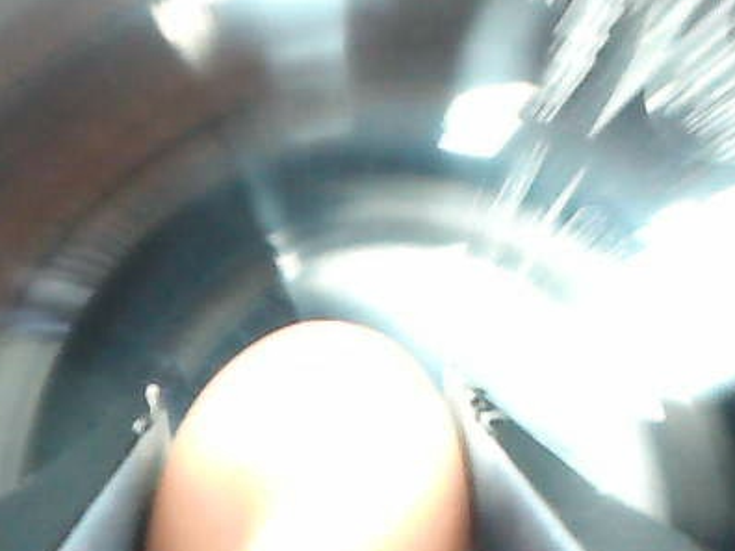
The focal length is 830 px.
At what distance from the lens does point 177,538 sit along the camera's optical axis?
0.321 feet

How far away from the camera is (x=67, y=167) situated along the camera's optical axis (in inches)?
6.94

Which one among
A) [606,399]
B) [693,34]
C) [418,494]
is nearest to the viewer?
[418,494]

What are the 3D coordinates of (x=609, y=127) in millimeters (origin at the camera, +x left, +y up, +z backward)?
(-51, 32, -181)

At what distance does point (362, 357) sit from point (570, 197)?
0.310 feet

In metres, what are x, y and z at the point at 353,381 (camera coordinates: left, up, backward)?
(0.002, -0.014, -0.109)

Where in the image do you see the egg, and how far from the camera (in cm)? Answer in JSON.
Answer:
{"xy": [309, 512], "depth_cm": 9.4}

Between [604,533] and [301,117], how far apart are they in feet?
0.391

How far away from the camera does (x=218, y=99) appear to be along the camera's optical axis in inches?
7.11

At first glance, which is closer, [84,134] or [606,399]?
[84,134]

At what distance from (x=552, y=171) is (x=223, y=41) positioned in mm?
78

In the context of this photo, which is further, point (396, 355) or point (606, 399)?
point (606, 399)

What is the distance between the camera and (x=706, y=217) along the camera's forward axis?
180mm

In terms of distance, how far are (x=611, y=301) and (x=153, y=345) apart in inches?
4.25

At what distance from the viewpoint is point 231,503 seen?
0.314ft

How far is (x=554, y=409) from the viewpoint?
21.2 centimetres

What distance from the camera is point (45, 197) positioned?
177mm

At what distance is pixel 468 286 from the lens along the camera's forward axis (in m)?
0.212
